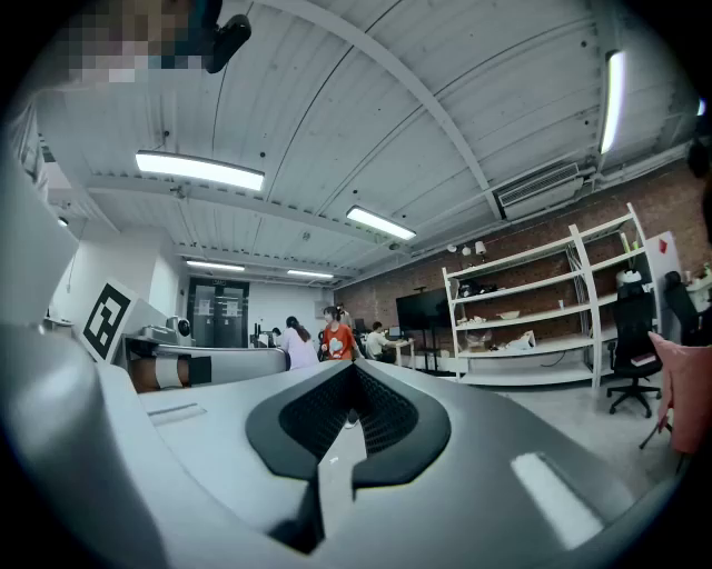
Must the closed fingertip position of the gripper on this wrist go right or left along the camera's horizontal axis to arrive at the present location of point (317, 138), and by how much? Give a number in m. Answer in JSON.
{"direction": "left", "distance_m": 0.340}

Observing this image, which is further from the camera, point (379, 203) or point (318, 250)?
point (318, 250)

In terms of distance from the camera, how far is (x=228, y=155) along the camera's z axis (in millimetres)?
1169

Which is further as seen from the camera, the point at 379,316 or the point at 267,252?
the point at 379,316

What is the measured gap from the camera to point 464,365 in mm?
2478

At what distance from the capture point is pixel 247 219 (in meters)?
2.26

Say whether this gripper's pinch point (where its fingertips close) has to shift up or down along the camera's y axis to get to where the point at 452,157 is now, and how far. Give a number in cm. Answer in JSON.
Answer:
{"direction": "up", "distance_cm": 137.7}

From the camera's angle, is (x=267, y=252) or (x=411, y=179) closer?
(x=411, y=179)

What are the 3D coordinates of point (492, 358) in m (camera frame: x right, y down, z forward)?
(2.242, 1.312, 2.160)

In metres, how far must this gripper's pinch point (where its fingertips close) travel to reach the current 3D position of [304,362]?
2.12

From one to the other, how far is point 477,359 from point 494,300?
1.05 meters

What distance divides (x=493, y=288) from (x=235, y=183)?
3.22m

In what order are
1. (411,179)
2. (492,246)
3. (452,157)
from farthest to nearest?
(492,246), (411,179), (452,157)

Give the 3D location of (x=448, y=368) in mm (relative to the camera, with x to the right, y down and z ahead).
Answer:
(1787, 1729, 2767)

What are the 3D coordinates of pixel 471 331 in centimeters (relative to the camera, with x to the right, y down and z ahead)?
(200.8, 92.4, 252.4)

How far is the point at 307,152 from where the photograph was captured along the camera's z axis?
4.468ft

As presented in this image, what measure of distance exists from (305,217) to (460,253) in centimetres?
282.1

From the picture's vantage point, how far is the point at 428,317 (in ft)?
9.39

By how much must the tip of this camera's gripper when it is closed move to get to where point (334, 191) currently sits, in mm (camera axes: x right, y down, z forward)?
(-267, -1145, 1836)

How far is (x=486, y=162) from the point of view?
1431 millimetres

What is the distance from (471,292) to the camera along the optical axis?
87.03 inches

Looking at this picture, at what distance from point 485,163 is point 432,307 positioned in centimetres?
233.2

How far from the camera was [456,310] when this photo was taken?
2.79 metres

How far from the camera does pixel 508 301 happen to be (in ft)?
6.97

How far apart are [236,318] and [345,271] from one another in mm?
3675

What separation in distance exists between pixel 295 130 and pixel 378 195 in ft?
4.16

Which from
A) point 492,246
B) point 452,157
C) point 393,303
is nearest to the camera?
point 452,157
